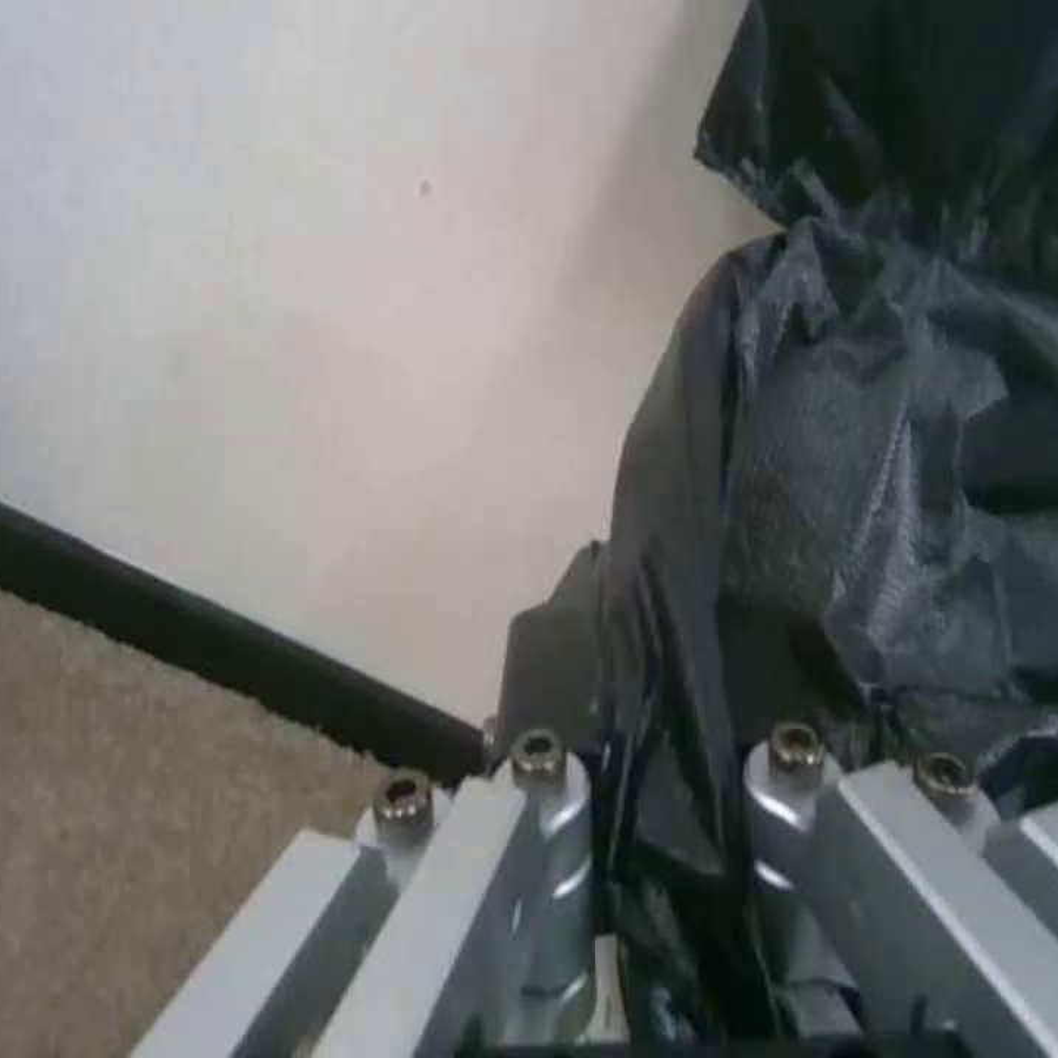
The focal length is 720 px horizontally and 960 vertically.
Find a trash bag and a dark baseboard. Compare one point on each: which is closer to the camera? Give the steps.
Trash bag: pixel (927, 512), depth ≈ 13.5 cm
Dark baseboard: pixel (46, 567), depth ≈ 49.0 cm
Depths: 13.5 < 49.0
Closer to the camera: trash bag
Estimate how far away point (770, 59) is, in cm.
27.6
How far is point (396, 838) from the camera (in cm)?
9.3
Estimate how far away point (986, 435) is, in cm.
13.9
